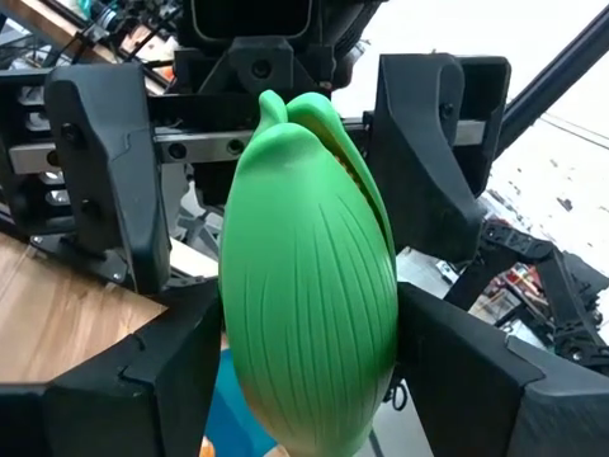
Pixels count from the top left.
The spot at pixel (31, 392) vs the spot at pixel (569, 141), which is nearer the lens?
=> That would be the spot at pixel (31, 392).
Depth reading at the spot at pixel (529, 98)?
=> I'd say 20.9 inches.
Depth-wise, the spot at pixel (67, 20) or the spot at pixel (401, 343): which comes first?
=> Should be the spot at pixel (401, 343).
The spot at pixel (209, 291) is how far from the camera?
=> That's 3.8 inches.
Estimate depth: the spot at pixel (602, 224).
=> Estimated at 149.9 inches.
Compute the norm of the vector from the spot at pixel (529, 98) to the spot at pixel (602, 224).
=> I'd say 158.9 inches.
